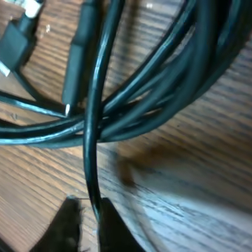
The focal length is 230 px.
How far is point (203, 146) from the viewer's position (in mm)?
81

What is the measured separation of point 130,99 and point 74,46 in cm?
2.7

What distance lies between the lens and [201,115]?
7.6 centimetres

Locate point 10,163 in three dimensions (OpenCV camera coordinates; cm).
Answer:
(-8.1, 2.6, 15.0)

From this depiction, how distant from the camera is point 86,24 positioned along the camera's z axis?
75mm

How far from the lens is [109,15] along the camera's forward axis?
70 millimetres

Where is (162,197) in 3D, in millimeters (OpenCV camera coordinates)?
(15, 30, 98)

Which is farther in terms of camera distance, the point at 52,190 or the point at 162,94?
the point at 52,190

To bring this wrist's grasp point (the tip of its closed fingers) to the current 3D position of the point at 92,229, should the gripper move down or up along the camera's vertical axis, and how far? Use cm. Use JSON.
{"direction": "down", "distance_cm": 2.7}

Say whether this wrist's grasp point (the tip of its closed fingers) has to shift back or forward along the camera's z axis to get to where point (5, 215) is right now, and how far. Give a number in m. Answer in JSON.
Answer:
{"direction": "forward", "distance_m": 0.101}

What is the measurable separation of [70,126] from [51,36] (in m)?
0.038

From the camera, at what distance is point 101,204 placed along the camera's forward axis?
85mm

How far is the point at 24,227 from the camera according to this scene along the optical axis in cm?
18.4

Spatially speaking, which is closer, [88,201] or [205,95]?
[205,95]

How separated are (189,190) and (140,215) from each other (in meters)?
0.031

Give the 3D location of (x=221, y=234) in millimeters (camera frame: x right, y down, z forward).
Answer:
(36, 42, 93)

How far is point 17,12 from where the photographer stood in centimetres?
9.1

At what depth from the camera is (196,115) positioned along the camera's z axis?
77 millimetres

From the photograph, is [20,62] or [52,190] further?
[52,190]

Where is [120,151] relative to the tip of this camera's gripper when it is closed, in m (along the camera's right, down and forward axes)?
(0.012, -0.023, 0.004)

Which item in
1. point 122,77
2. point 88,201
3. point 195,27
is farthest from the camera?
point 88,201

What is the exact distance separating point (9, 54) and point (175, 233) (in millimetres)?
109

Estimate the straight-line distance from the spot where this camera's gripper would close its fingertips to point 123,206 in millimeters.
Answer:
23

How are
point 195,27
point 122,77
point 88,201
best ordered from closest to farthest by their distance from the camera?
1. point 195,27
2. point 122,77
3. point 88,201

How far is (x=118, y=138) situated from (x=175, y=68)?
0.033m

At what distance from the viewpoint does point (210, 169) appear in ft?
0.272
